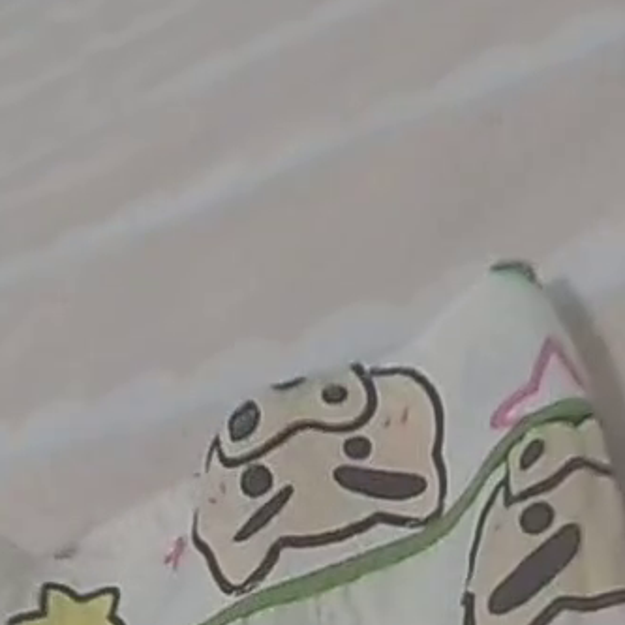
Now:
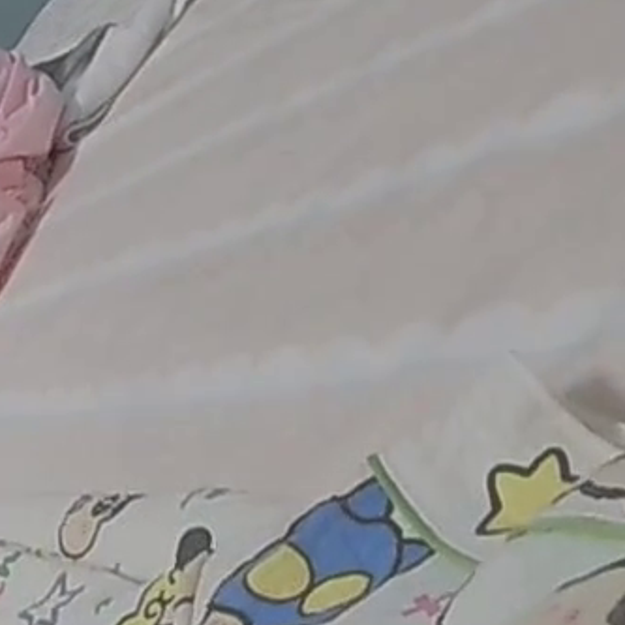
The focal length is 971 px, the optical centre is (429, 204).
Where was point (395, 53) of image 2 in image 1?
out of view
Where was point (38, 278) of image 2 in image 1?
out of view
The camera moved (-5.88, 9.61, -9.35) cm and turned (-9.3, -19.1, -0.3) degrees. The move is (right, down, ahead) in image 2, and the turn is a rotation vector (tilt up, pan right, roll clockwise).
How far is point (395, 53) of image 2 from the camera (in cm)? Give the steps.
Match in image 1: out of view, so can't triangulate
Depth by eye ~ 40.1 cm
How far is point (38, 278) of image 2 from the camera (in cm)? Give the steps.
Match in image 1: out of view, so can't triangulate
Depth by eye ~ 55.7 cm
